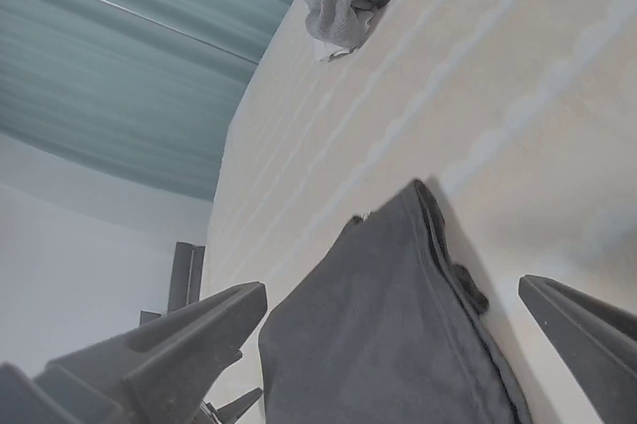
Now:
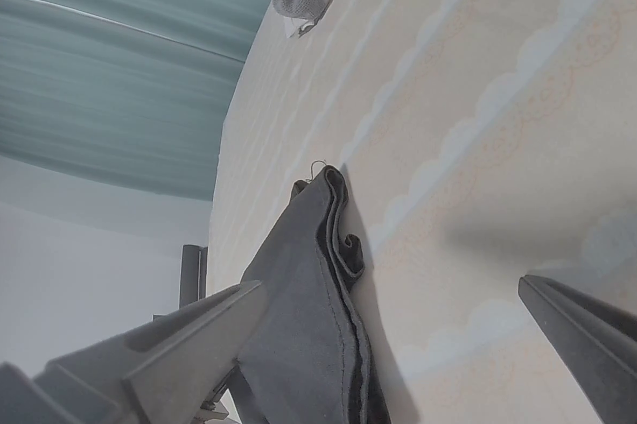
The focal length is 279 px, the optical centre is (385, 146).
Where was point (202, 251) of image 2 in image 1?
[196, 249]
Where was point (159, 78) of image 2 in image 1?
[167, 72]
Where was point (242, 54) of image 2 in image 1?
[255, 55]
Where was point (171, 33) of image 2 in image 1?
[184, 28]
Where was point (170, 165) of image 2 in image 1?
[170, 161]
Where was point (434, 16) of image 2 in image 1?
[528, 99]
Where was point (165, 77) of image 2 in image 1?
[173, 72]
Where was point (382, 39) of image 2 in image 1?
[451, 103]
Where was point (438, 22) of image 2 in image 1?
[534, 108]
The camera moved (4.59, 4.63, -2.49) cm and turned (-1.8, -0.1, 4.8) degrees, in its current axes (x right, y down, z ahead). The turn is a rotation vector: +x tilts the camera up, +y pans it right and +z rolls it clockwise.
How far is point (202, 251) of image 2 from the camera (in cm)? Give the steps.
In image 1: (196, 249)
Lens distortion: too large to triangulate
Estimated depth ≈ 214.3 cm
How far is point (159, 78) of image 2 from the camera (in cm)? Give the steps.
In image 1: (167, 72)
Lens distortion: too large to triangulate
Estimated depth ≈ 145.6 cm
